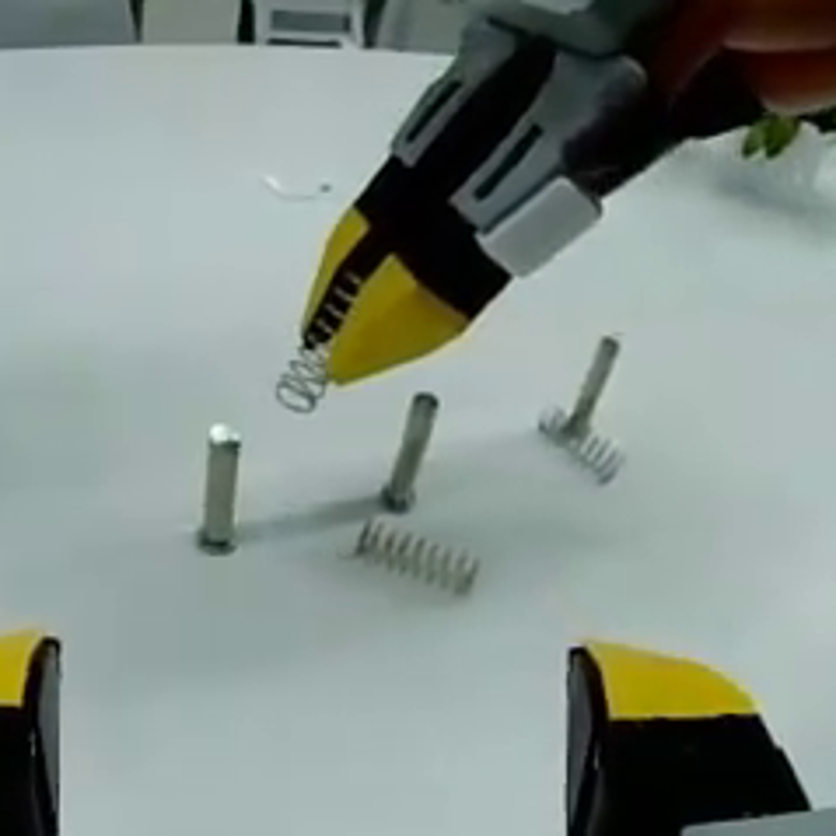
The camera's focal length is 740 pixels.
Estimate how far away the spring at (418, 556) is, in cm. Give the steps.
Actual size ≈ 5.2 cm
Endpoints: (358, 535), (474, 577)
Size in the image = √((474 − 358)² + (577 − 535)²) = 123 px
Depth = focal length × actual size ÷ size in the image = 740 × 5.2 ÷ 123 = 31.3 cm
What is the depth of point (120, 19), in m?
1.282
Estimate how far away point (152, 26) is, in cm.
278.5
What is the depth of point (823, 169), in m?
1.171
